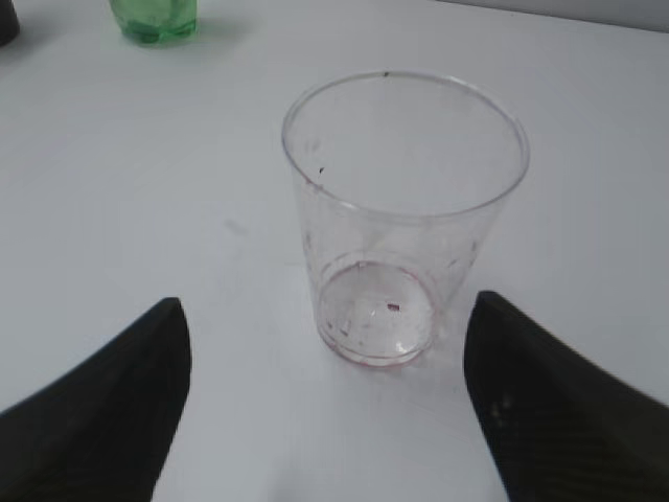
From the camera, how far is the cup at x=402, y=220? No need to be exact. 5 inches
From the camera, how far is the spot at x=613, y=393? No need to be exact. 3 inches
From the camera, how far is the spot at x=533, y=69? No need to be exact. 14 inches
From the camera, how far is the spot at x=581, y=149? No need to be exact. 12 inches
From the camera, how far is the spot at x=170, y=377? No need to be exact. 4 inches
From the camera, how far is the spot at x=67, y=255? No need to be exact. 9 inches
